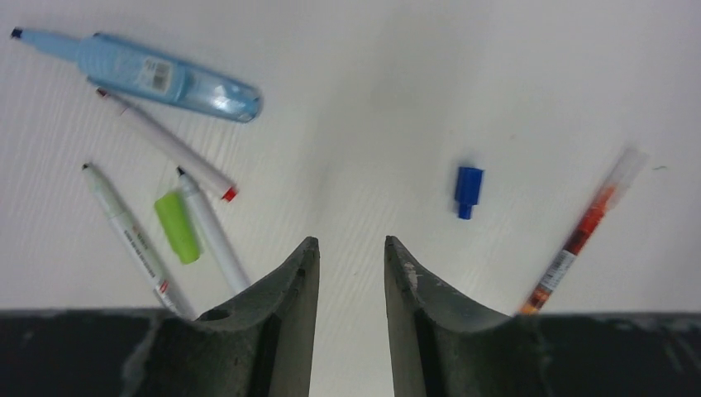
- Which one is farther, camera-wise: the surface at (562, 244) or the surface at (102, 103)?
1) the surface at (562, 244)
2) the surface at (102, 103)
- 1
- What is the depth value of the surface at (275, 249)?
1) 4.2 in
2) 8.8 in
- 2
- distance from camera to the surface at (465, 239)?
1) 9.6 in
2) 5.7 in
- 1
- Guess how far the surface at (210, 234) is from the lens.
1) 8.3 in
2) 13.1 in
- 1
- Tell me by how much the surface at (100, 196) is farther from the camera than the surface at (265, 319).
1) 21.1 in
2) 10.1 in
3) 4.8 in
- 3
